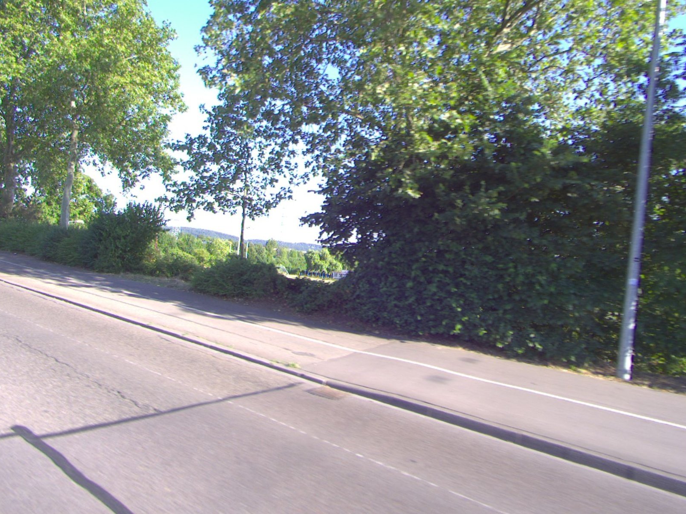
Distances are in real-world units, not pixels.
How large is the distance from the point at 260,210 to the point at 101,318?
6712 mm

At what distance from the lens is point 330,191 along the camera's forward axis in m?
11.2

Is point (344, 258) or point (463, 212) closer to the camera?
point (463, 212)

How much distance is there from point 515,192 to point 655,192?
2.92m

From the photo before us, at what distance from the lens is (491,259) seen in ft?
29.1

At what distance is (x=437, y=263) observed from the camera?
9511mm

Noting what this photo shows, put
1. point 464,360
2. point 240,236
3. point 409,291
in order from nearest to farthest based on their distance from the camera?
1. point 464,360
2. point 409,291
3. point 240,236

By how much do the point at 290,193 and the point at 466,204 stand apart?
18.9 feet

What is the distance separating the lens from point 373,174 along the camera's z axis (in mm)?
9956

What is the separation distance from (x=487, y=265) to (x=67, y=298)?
10.0 m

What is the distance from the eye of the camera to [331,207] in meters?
11.4

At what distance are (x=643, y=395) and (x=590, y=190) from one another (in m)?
4.34

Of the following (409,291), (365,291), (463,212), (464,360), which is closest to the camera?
(464,360)

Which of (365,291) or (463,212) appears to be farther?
(365,291)

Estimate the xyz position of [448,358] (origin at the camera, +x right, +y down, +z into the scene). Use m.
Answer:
(2.01, 1.86, 7.99)

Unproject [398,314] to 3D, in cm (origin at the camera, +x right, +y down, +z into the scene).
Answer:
(132, 131, 997)

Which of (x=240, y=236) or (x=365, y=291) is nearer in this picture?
(x=365, y=291)

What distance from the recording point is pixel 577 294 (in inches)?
335

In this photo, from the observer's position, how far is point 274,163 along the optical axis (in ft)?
46.2

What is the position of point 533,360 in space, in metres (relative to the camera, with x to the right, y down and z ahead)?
(3.91, 2.03, 8.60)

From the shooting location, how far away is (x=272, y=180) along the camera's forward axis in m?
12.6

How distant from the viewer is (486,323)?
8992 mm

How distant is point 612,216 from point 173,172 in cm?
2155
